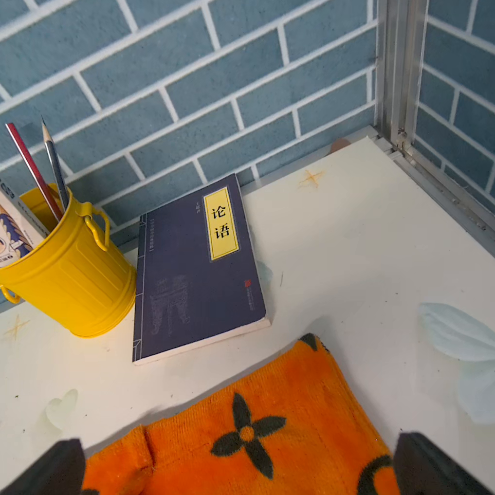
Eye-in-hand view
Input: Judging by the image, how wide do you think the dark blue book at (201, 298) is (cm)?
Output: About 12.9 centimeters.
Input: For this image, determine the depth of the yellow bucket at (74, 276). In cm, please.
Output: About 29.2 centimeters.
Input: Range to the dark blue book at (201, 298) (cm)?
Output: About 31.5 centimeters.
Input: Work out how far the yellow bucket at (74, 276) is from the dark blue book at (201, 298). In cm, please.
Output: About 11.5 centimeters.
